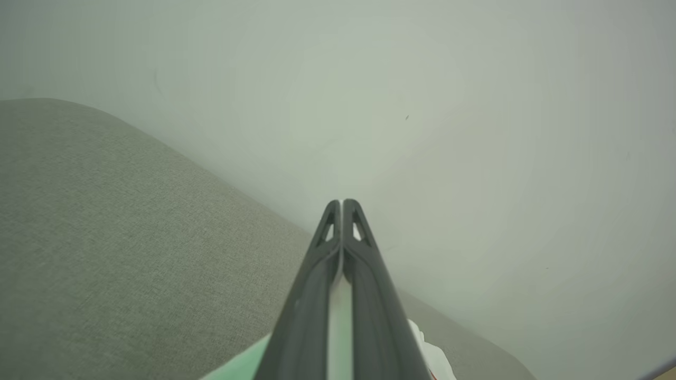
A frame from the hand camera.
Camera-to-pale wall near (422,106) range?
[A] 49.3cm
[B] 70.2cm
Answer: [A]
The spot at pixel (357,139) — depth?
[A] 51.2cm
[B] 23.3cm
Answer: [A]
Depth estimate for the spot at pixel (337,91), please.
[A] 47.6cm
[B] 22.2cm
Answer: [A]
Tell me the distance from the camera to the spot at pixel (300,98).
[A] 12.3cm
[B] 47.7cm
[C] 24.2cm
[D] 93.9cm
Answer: [B]
